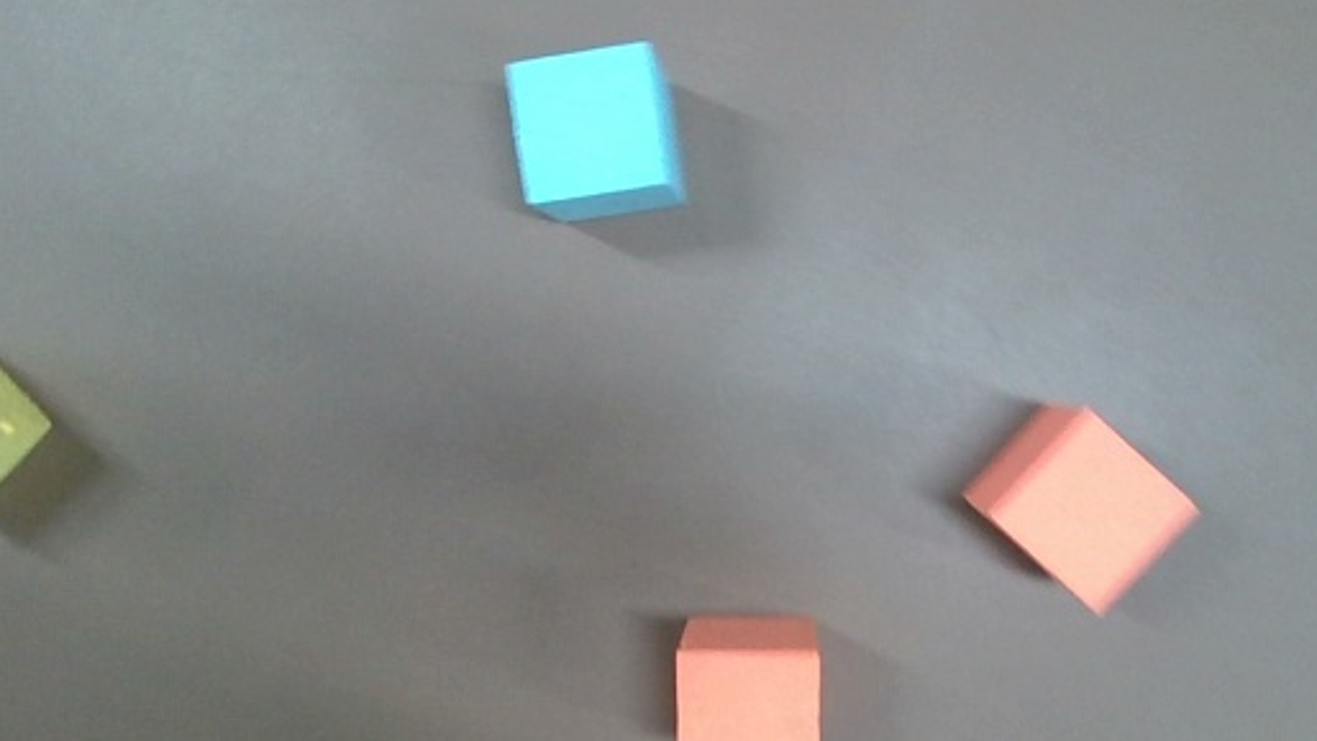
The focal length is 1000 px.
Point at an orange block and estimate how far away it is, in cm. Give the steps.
Location: (752, 703)
Edges: (675, 706), (821, 706)
Size in the image = 821 - 675 = 146 px
Actual size ≈ 6.0 cm
Depth = focal length * actual size / size in the image = 1000 * 6.0 / 146 = 41.1 cm
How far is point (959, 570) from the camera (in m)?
0.464
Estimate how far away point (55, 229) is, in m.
0.479
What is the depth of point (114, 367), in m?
0.481
